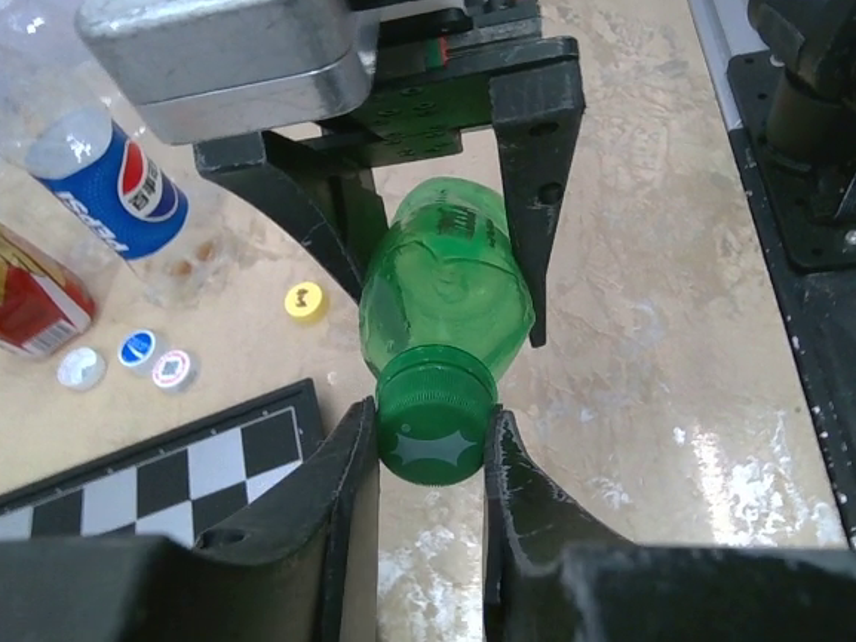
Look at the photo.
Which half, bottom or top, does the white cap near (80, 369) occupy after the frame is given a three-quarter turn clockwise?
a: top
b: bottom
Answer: b
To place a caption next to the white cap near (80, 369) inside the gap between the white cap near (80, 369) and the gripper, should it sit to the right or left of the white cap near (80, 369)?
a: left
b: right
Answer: b
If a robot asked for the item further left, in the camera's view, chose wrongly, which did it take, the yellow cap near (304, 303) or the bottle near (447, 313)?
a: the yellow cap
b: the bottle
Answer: b
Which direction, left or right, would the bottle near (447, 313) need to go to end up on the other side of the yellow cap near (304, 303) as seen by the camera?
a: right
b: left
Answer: b
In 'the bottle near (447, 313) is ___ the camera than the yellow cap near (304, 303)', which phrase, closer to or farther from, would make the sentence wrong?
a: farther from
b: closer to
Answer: a
